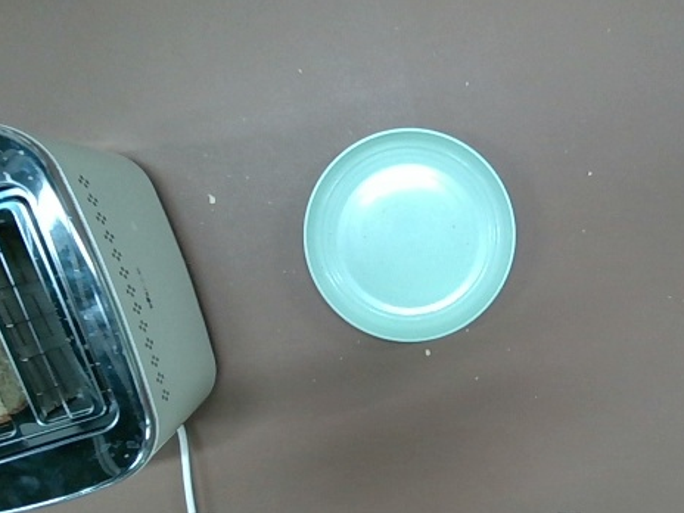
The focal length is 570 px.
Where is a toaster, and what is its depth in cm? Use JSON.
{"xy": [70, 267], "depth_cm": 35.9}
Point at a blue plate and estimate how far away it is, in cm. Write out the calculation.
Location: (410, 230)
Edge pixels: (409, 128), (409, 341)
Size in the image = 341 - 128 = 213 px
True size ≈ 19.8 cm
Depth = focal length * true size / size in the image = 570 * 19.8 / 213 = 53.0 cm
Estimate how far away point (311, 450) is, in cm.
58.2
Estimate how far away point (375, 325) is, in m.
0.55
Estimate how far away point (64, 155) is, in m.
0.38
